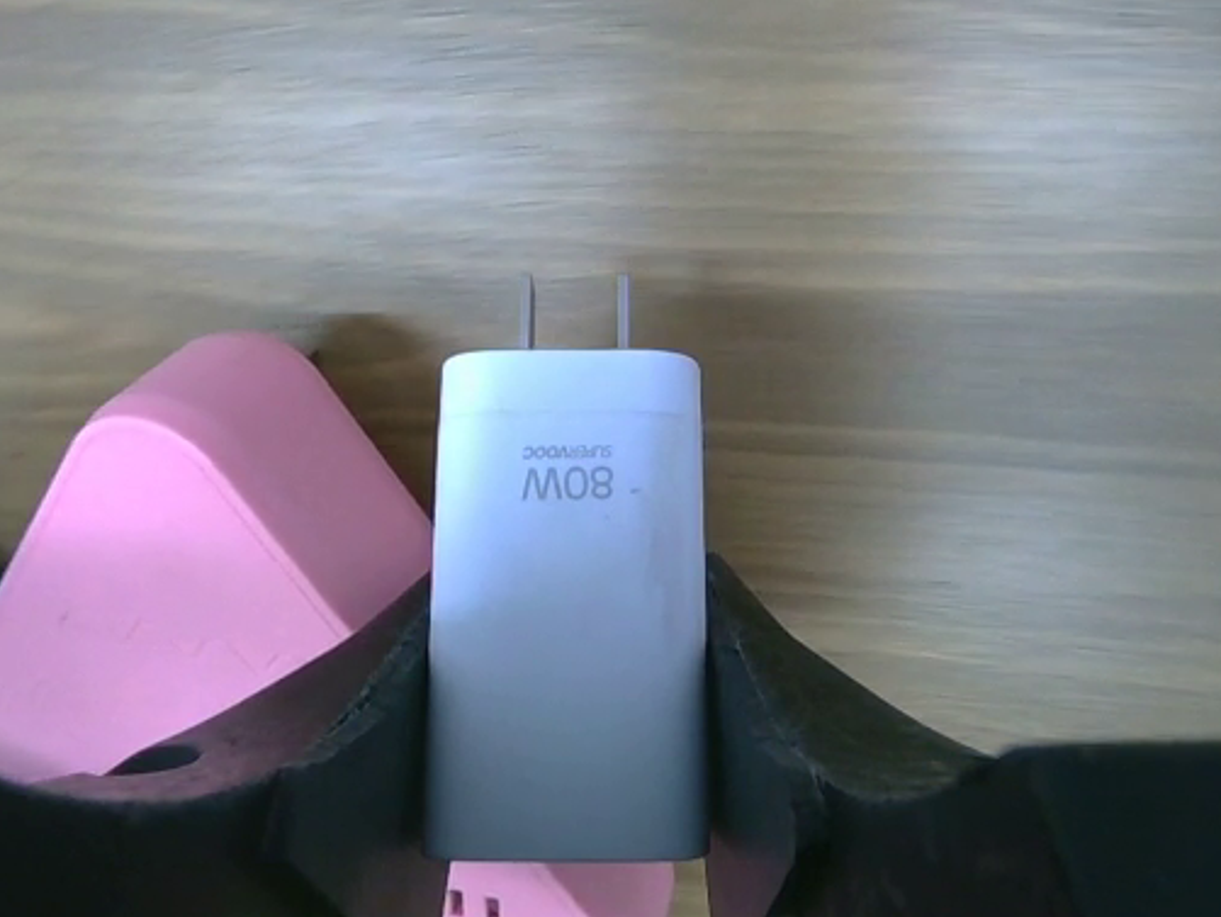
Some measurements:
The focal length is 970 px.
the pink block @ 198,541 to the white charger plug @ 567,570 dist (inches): 2.3
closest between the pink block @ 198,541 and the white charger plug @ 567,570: white charger plug
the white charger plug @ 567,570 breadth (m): 0.030
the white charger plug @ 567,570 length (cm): 5.4
